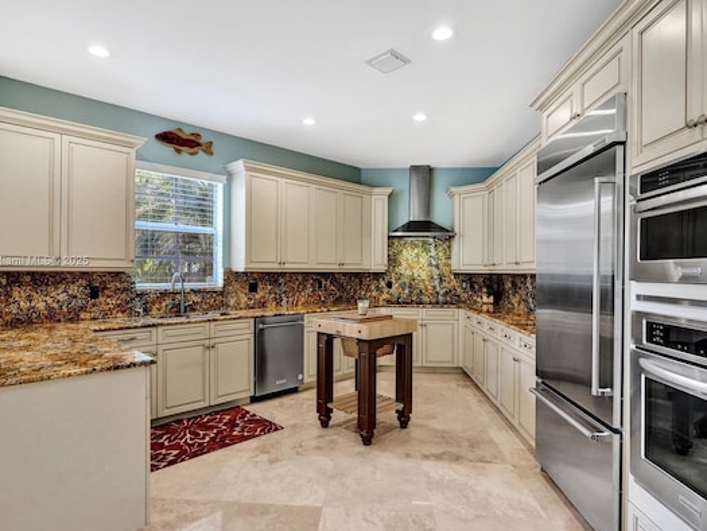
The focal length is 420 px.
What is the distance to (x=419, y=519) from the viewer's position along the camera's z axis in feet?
7.52

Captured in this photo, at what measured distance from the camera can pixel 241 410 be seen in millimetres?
4003

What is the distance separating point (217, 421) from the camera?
12.2 feet

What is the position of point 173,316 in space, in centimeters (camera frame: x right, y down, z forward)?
(-175, 49, 402)

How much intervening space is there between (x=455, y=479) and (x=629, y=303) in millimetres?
1597

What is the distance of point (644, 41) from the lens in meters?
1.79

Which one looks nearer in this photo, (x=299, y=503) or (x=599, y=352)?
(x=599, y=352)

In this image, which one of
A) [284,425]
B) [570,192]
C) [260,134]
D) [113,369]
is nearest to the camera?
[113,369]

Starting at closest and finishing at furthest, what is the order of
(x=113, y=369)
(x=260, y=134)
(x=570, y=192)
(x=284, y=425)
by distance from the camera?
(x=113, y=369), (x=570, y=192), (x=284, y=425), (x=260, y=134)

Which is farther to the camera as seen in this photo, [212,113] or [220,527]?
[212,113]

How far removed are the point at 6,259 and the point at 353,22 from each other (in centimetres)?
291

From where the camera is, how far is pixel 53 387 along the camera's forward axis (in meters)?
1.77

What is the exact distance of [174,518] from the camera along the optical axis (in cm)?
228

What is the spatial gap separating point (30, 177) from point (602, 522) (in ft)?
13.8

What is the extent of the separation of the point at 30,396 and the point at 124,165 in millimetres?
2359

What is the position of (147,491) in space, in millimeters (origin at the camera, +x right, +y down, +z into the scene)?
(-1007, 1102, 2028)

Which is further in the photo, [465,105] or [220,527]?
[465,105]

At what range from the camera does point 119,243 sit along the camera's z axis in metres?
3.49

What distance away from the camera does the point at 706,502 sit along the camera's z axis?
56.7 inches

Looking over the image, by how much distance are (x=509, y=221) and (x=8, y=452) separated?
4.28 metres

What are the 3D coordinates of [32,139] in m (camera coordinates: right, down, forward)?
(-2.40, -0.94, 3.06)

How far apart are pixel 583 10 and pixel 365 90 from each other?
5.26 feet

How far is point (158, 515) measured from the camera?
2.30m
